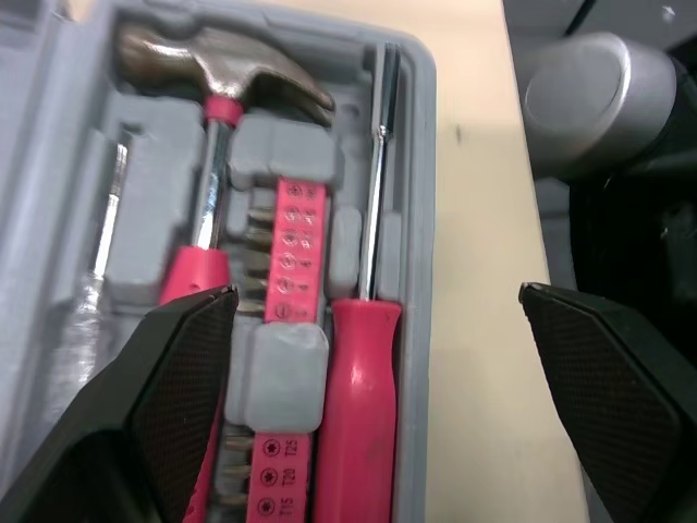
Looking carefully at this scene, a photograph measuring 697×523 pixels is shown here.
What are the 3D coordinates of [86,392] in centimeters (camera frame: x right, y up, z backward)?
(-3.7, -1.8, -6.1)

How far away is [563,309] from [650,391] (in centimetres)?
2.5

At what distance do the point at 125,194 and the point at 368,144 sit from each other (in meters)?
0.081

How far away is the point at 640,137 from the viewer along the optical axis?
9.87 inches

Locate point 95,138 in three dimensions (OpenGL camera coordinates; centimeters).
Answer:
(-7.8, 3.9, -13.3)

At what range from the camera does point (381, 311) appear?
0.127 m

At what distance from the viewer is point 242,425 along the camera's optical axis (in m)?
0.122

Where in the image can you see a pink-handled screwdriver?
(366, 371)

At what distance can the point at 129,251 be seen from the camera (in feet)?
0.412

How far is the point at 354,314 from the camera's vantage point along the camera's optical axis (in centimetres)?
12.7

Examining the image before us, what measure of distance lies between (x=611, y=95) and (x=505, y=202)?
0.144 metres

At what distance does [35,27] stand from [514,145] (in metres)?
0.180

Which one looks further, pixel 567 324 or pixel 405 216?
pixel 405 216

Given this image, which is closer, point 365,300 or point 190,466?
point 190,466

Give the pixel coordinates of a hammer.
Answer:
(219, 65)

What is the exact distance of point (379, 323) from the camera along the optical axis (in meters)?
0.127

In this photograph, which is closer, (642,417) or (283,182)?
(642,417)

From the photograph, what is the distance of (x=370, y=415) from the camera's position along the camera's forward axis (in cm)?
11.9

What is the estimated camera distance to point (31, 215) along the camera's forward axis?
0.390 ft
